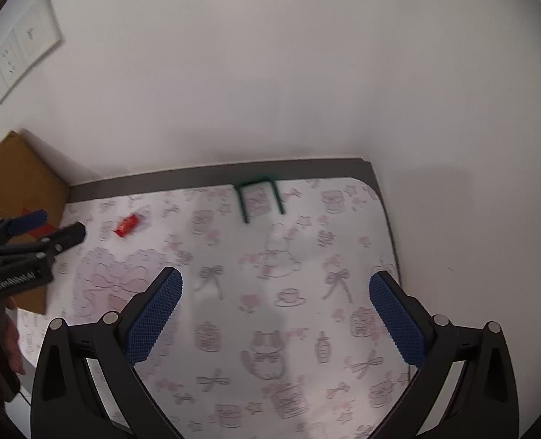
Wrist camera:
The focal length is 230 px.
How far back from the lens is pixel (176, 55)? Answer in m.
Estimated at 0.191 m.

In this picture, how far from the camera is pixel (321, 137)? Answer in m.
About 0.329 m from the camera.

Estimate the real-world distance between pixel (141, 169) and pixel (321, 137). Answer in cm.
It comes to 31.8 cm.

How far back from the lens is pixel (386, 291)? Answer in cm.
Maybe 8.9 cm.

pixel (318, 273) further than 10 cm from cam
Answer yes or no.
Yes.

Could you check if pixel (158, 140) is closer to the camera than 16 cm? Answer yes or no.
No.

